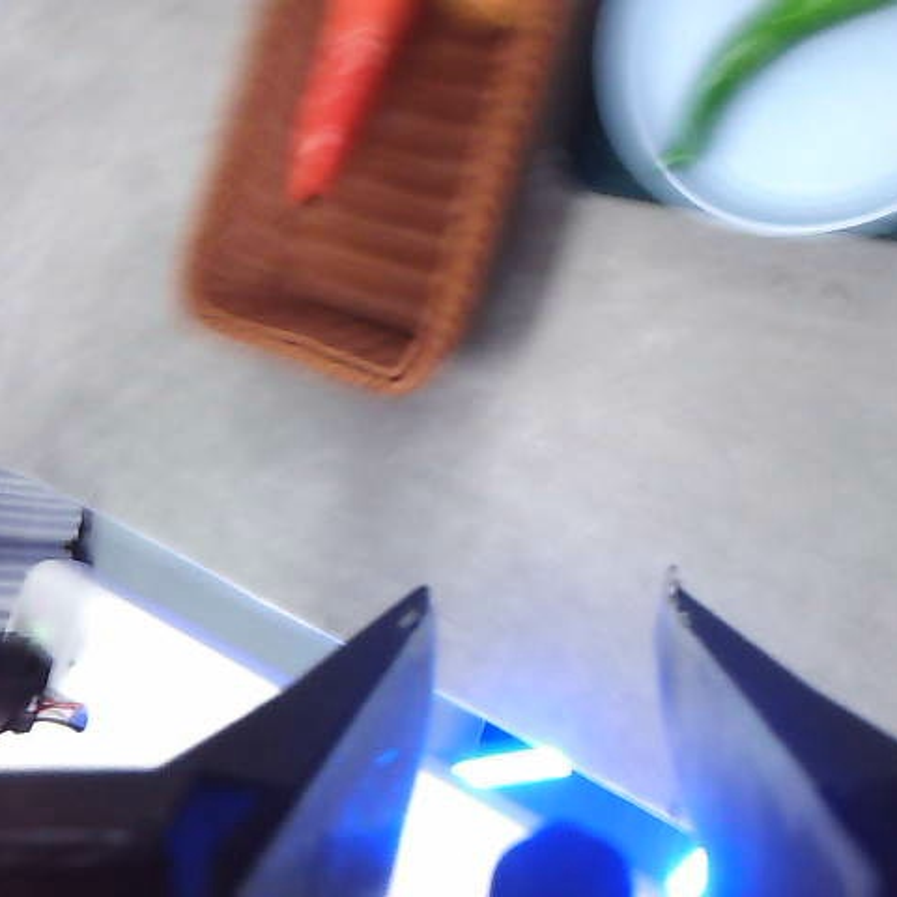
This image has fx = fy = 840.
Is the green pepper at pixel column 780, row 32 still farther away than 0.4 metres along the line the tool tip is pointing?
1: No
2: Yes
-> 1
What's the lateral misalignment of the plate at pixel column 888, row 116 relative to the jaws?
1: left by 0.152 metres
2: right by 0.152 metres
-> 2
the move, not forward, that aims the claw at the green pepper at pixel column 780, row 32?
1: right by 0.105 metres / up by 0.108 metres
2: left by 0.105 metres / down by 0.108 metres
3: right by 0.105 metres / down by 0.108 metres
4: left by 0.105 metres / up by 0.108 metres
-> 1
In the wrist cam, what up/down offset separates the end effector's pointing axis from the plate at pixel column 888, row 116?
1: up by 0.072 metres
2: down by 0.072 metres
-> 1
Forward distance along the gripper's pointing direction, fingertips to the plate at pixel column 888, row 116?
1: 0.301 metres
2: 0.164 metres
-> 1
